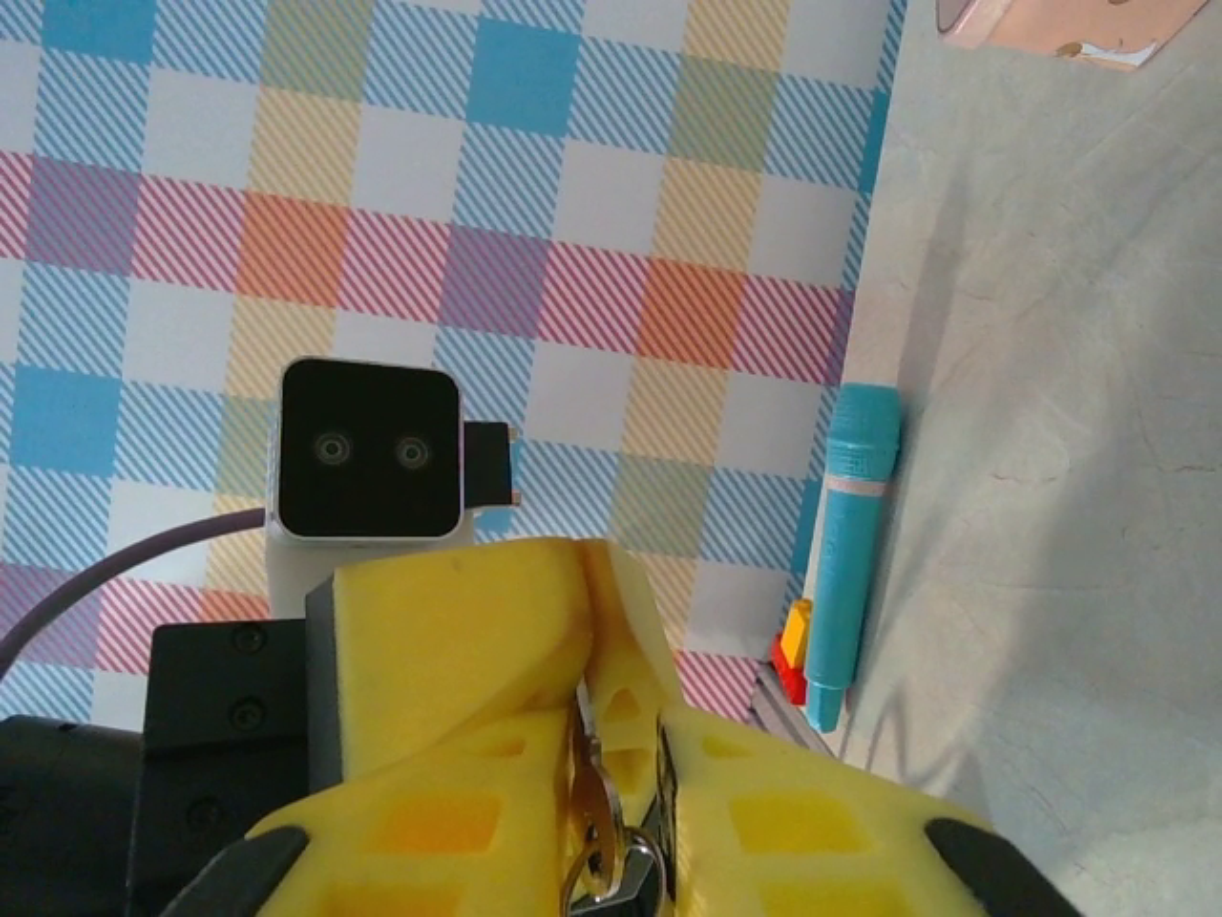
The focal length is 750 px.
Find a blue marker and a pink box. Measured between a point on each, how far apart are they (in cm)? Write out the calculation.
Blue marker: pixel (863, 438), depth ≈ 46.7 cm
Pink box: pixel (1114, 33), depth ≈ 30.0 cm
Offset in the image plane ≈ 16.4 cm
Depth offset = 46.7 - 30.0 = 16.7 cm
Total distance = √(offset in the image plane² + depth offset²) = √(16.4² + 16.7²) = 23.4 cm
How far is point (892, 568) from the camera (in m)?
0.471
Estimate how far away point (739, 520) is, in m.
0.684
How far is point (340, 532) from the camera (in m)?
0.167
